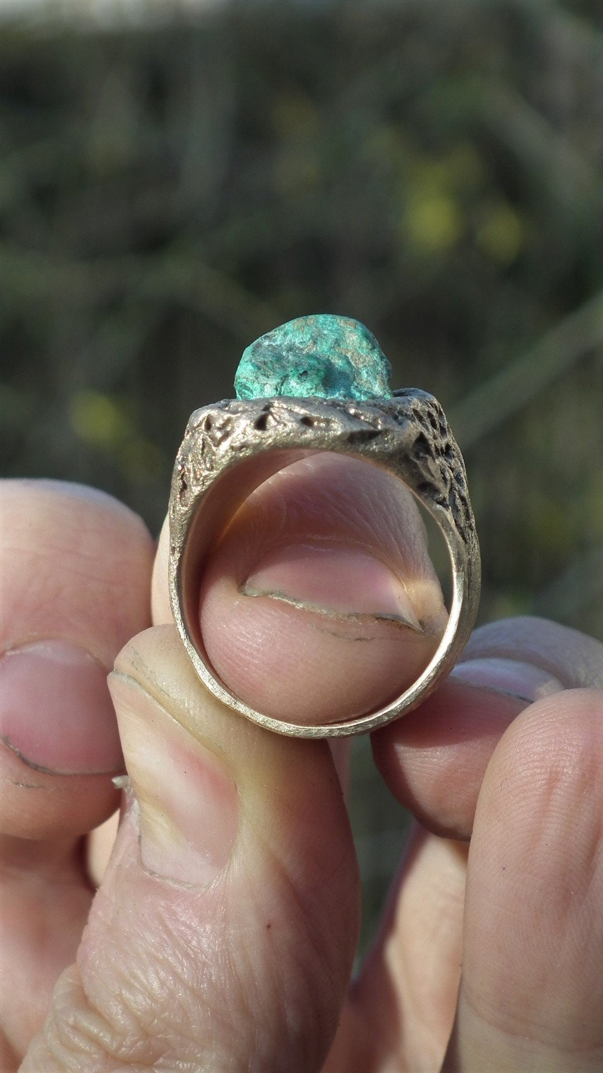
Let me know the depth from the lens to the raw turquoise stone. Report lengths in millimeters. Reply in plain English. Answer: In camera coordinates, the raw turquoise stone has a depth of 93 mm.
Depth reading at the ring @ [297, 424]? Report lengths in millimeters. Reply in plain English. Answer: Seen from the camera, the ring @ [297, 424] lies at a depth of 86 mm.
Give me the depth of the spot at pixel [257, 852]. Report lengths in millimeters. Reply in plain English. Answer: The range from the camera to the spot at pixel [257, 852] is 95 mm.
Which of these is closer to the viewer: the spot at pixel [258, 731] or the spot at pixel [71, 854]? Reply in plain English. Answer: Between the spot at pixel [258, 731] and the spot at pixel [71, 854], the one more in the foreground is the spot at pixel [258, 731].
